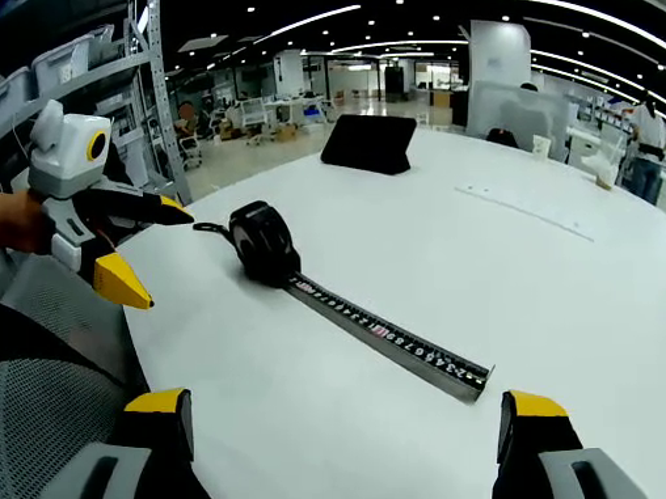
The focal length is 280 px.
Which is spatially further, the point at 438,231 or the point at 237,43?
the point at 237,43

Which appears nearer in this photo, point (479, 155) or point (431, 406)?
point (431, 406)

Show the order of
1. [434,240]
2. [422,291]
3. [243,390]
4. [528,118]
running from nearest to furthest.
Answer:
[243,390] < [422,291] < [434,240] < [528,118]

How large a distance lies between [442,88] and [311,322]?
19.379ft

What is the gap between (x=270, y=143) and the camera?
13.145 ft

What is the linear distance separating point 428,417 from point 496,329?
4.49 inches

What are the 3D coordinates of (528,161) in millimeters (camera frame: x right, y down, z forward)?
(603, -280, 675)

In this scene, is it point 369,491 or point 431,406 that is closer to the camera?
point 369,491

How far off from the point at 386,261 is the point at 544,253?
23.6cm

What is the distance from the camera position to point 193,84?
465.4 cm

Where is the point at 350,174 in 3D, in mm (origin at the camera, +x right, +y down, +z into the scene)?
(37, -163, 588)

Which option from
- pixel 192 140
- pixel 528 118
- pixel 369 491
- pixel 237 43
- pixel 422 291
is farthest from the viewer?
pixel 237 43

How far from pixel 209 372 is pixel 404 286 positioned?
0.713 feet

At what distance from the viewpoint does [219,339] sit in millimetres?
253

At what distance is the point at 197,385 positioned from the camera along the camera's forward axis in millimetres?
209

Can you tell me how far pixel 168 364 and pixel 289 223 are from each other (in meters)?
0.277

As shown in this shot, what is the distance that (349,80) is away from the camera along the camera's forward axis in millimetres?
4971

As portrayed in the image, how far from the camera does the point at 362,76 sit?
494.3 centimetres

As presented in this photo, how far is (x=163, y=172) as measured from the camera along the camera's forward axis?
1.122 metres

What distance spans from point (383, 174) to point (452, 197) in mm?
170

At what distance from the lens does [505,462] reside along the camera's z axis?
5.5 centimetres

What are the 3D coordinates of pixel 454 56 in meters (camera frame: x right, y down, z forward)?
(2.392, -3.964, 4.253)

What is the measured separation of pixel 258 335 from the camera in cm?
25.4
